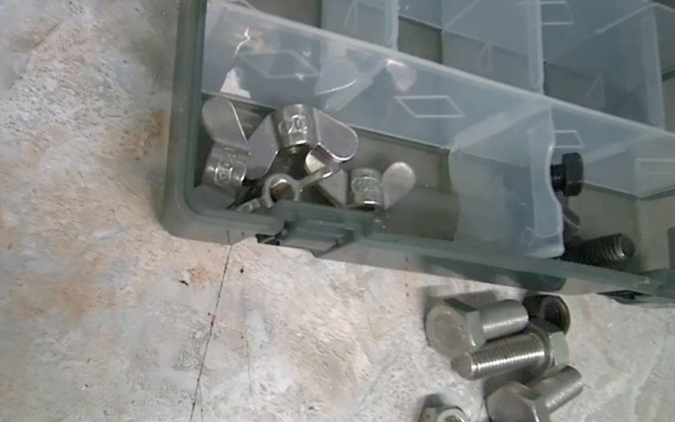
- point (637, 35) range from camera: 301 mm
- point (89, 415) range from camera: 170 mm
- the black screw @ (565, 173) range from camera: 292 mm
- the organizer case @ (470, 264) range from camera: 227 mm
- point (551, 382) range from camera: 275 mm
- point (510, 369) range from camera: 266 mm
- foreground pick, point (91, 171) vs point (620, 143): point (91, 171)
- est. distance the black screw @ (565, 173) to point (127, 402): 233 mm
